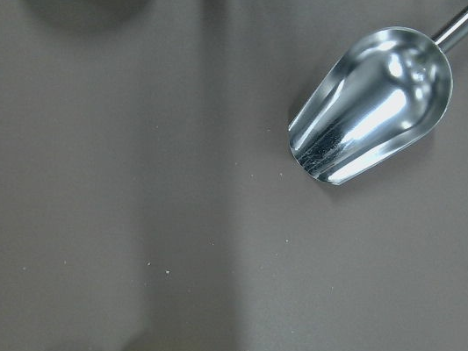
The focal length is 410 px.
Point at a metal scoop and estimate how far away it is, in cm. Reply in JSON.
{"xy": [385, 95], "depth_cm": 35.8}
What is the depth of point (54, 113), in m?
0.390
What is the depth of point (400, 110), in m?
0.357
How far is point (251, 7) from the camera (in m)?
0.381
